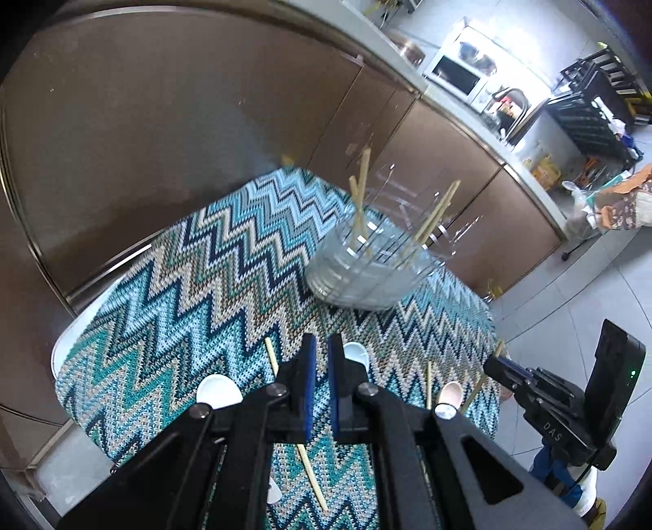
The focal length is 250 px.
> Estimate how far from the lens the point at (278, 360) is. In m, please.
0.247 m
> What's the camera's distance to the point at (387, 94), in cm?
57.1 cm
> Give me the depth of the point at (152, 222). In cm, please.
27.4 cm
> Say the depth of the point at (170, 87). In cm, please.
15.6 cm
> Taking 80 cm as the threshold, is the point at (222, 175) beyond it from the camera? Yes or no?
no
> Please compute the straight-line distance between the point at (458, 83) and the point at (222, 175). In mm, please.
1486 mm
